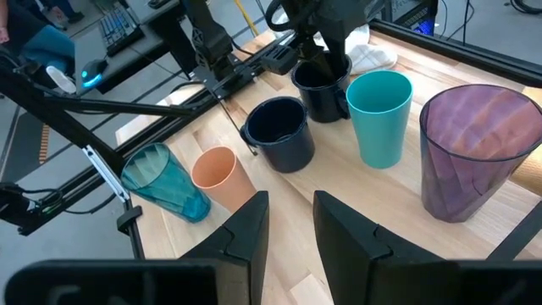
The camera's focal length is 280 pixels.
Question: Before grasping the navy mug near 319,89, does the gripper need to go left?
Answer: Nope

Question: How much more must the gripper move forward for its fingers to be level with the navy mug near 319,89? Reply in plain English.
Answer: Counting only the direction the gripper points, the navy mug near 319,89 is ahead of the jaw tips by 356 mm.

